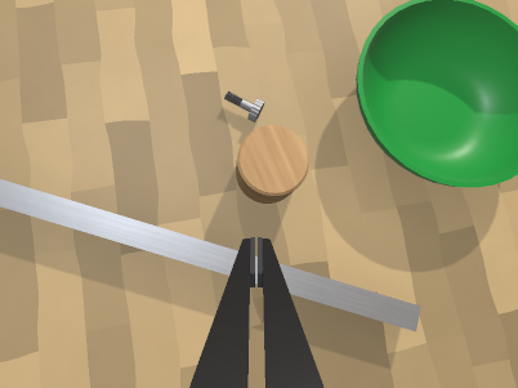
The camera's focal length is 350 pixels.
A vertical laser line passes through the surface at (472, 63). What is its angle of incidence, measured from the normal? Approx. 38°.
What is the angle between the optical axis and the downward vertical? Approx. 11°.
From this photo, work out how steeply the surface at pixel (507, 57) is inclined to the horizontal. Approx. 60°.
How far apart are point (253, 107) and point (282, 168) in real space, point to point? Approx. 0.050 m.
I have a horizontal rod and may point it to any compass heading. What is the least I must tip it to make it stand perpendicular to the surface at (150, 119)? Approx. 90°.
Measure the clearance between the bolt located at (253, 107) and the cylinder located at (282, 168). Approx. 0.013 m.
